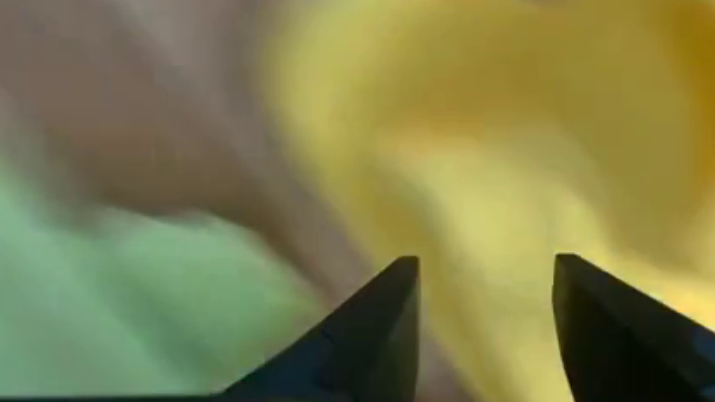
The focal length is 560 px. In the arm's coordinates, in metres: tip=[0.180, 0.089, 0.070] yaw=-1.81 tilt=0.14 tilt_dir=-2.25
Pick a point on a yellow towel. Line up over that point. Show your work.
Yellow towel: pixel (526, 122)
Where the gripper would land: (438, 142)
Error right in the picture ≈ 0.029 m
Error up in the picture ≈ 0.005 m
Picture right, in the arm's axes = (cos(yaw), sin(yaw)) = (cos(-1.81), sin(-1.81)) = (-0.237, -0.972)
Picture up, in the arm's axes = (-sin(yaw), cos(yaw)) = (0.972, -0.237)
Move = error right × picture right + error up × picture up = 0.029 × (-0.237, -0.972) + 0.005 × (0.972, -0.237) = (-0.002, -0.029) m
Goal = tip + move = (0.180, 0.089) + (-0.002, -0.029) = (0.178, 0.060) m
Length of the move = √((-0.002)² + (-0.029)²) = 0.029 m
Already lined up (within 0.02 m)? 0.029 ≥ 0.02, so no
